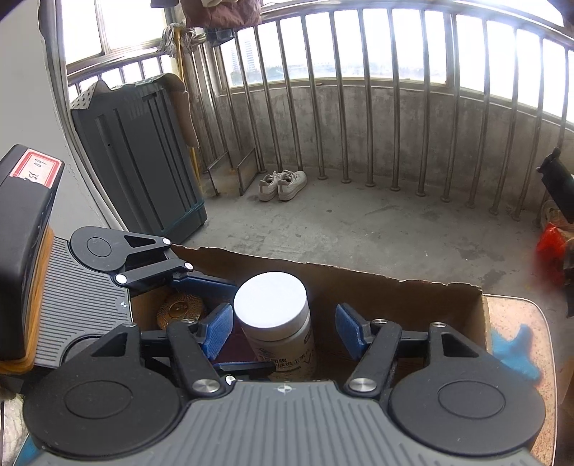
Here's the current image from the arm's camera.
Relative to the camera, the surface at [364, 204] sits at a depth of 1.332 meters.
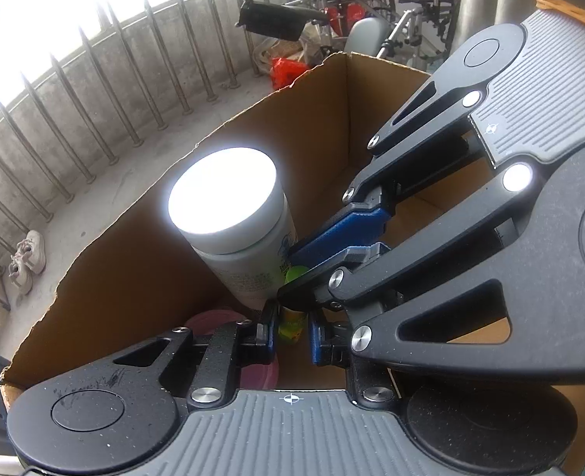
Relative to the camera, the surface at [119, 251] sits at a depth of 0.135 meters.
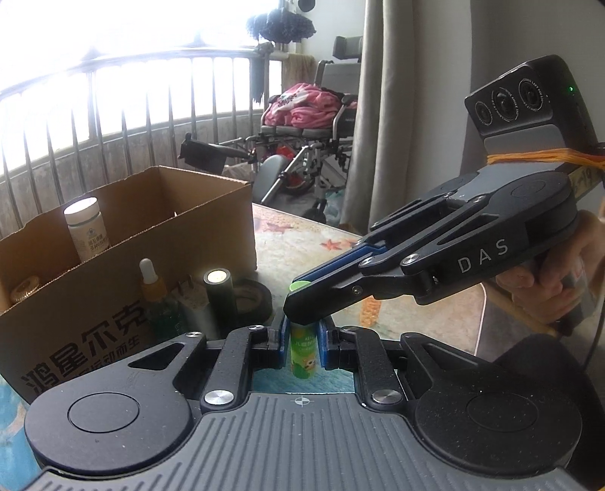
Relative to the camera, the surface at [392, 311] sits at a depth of 0.277 meters.
